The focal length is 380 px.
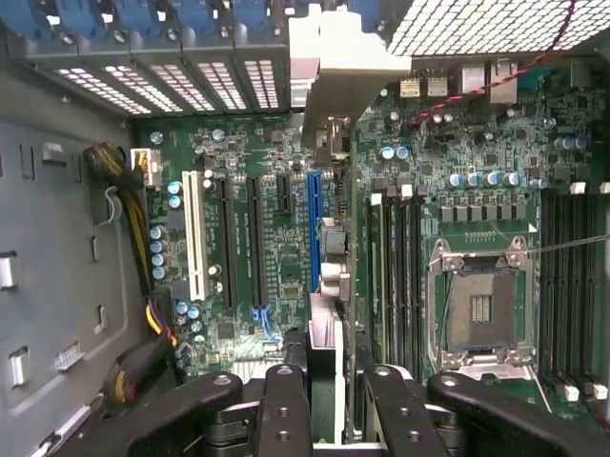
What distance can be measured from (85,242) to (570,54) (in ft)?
0.982

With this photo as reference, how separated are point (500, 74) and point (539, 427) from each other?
215mm

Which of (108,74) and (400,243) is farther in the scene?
(400,243)

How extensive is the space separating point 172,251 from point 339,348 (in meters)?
0.170

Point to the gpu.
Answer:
(330,286)

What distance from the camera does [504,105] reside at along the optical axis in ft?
0.769

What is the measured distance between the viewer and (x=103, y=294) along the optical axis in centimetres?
21.1

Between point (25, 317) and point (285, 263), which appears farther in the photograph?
point (285, 263)

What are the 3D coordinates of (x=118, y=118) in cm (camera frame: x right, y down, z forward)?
(-11.7, -7.3, 23.5)

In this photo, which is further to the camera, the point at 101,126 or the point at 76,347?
the point at 101,126

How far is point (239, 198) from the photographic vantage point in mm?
259

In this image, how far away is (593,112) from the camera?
10.24 inches

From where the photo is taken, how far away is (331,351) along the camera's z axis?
12.7 cm

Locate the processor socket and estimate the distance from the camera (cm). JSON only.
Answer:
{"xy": [477, 305], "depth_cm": 26.8}

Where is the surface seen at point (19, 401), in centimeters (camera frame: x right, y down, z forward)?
(-11.1, 6.6, 14.4)

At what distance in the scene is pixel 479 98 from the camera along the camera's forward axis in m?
0.238

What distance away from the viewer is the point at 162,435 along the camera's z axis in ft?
0.272

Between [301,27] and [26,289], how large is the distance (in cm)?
15.3

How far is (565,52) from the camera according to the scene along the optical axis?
22.0 cm
